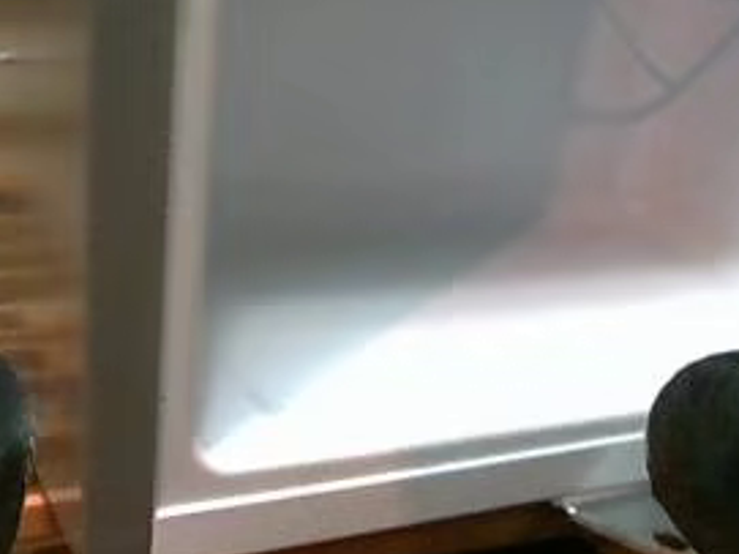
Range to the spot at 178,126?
I'd say 11.0 inches.
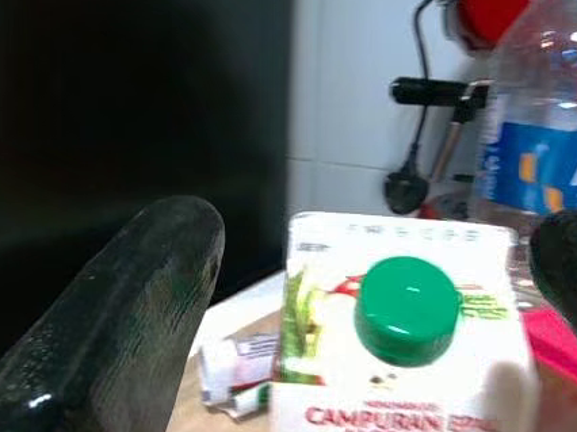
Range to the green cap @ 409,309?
I'd say 5.4 inches.
